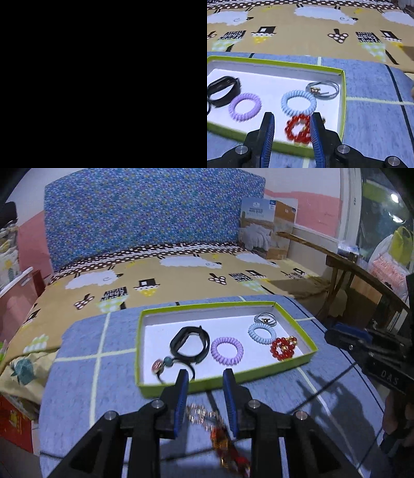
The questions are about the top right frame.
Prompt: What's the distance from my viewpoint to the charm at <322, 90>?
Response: 29.1 centimetres

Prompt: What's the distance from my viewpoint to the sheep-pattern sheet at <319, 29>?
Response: 67.3 centimetres

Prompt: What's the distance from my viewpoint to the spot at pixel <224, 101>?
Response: 24.8 centimetres

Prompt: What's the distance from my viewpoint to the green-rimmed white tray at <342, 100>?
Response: 24.7 centimetres

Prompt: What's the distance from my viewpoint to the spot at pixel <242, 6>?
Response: 96.4 centimetres

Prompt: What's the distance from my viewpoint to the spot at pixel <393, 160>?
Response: 7.0 centimetres

